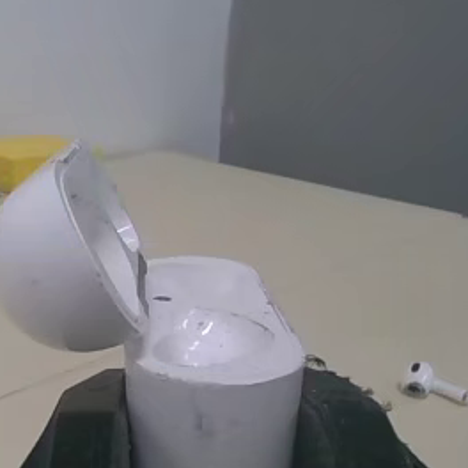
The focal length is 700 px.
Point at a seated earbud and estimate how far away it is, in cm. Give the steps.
Position in the image: (419, 382)
Endpoints: (407, 374), (466, 403)
Size in the image = √((466 - 407)² + (403 - 374)²) = 66 px
Actual size ≈ 2.9 cm
Depth = focal length × actual size / size in the image = 700 × 2.9 / 66 = 30.8 cm
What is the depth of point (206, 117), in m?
0.902
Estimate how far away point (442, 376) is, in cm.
34.1
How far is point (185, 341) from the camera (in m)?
0.077
